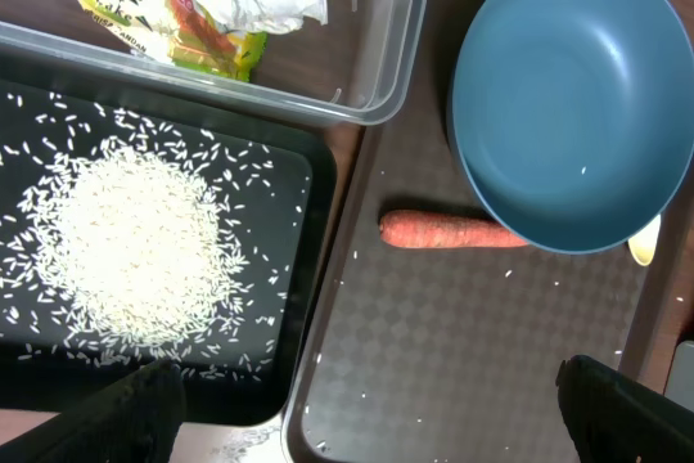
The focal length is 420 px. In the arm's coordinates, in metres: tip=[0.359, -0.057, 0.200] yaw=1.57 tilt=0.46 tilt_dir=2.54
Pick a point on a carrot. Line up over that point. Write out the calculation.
Carrot: at (411, 229)
Where the gripper would land: (287, 256)
Error right in the picture: about 0.082 m
Error up in the picture: about 0.020 m
Picture right, in the arm's axes = (cos(yaw), sin(yaw)) = (cos(1.57), sin(1.57)) = (0.001, 1.000)
Picture up, in the arm's axes = (-sin(yaw), cos(yaw)) = (-1.000, 0.001)
Move = error right * picture right + error up * picture up = 0.082 * (0.001, 1.000) + 0.020 * (-1.000, 0.001) = (-0.020, 0.082) m
Goal = tip + move = (0.359, -0.057) + (-0.020, 0.082) = (0.339, 0.025) m
Length of the move = sqrt((-0.020)^2 + 0.082^2) = 0.084 m
Lined up before moving (within 0.02 m)? 0.084 >= 0.02, so no
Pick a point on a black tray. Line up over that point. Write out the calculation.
Black tray: at (46, 383)
Where the gripper would land: (287, 256)
Error right in the picture: about -0.147 m
Error up in the picture: about -0.074 m
Picture right, in the arm's axes = (cos(yaw), sin(yaw)) = (cos(1.57), sin(1.57)) = (0.001, 1.000)
Picture up, in the arm's axes = (-sin(yaw), cos(yaw)) = (-1.000, 0.001)
Move = error right * picture right + error up * picture up = -0.147 * (0.001, 1.000) + (-0.074) * (-1.000, 0.001) = (0.074, -0.147) m
Goal = tip + move = (0.359, -0.057) + (0.074, -0.147) = (0.433, -0.204) m
Length of the move = sqrt(0.074^2 + (-0.147)^2) = 0.165 m
Lined up before moving (within 0.02 m)? 0.165 >= 0.02, so no
